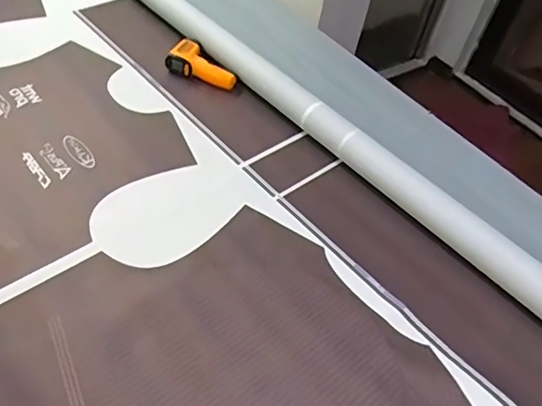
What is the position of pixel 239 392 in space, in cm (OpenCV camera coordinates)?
(-3.8, 22.7, 61.6)

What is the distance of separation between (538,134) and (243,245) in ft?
6.077

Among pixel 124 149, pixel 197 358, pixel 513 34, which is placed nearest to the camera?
pixel 197 358

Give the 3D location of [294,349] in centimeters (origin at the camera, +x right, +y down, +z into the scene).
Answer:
(2.9, 18.7, 65.9)

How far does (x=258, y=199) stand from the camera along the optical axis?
2.696 feet

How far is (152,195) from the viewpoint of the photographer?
2.602 ft

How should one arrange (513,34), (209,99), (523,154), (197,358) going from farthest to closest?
(513,34) > (523,154) > (209,99) > (197,358)

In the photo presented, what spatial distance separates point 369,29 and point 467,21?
0.420 m

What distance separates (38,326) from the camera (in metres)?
0.619

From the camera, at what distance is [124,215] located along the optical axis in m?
0.763

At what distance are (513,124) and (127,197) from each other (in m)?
1.828

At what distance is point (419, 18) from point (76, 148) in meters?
1.882

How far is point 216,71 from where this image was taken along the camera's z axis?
0.998 metres

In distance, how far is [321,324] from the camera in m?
0.687

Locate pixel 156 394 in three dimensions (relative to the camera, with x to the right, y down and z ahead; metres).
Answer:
(-0.134, 0.224, 0.596)

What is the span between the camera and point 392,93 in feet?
3.377

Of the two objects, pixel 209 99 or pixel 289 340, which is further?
pixel 209 99

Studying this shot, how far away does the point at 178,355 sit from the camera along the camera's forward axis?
2.057 feet

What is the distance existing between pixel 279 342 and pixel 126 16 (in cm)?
86.0

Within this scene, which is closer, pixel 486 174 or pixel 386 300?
pixel 386 300

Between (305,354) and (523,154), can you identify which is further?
(523,154)

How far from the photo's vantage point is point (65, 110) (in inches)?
36.01

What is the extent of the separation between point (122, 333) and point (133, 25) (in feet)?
2.497
